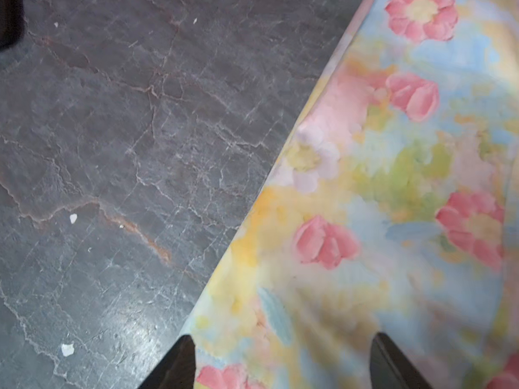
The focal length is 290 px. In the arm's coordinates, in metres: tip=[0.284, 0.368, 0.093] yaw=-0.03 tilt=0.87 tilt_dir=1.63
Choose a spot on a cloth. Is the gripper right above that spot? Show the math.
Cloth: at (473, 210)
Where the gripper would land: (292, 342)
Error right in the image: about 0.100 m
Error up in the image: about 0.062 m
Image right, in the arm's axes = (cos(yaw), sin(yaw)) = (cos(-0.03), sin(-0.03)) = (1.000, -0.030)
Image up, in the arm's axes = (-sin(yaw), cos(yaw)) = (0.030, 1.000)
Move = error right * image right + error up * image up = 0.100 * (1.000, -0.030) + 0.062 * (0.030, 1.000) = (0.102, 0.059) m
Goal = tip + move = (0.284, 0.368) + (0.102, 0.059) = (0.386, 0.427) m
Length of the move = sqrt(0.102^2 + 0.059^2) = 0.118 m
Lined up (within 0.02 m)? 0.118 >= 0.02, so no
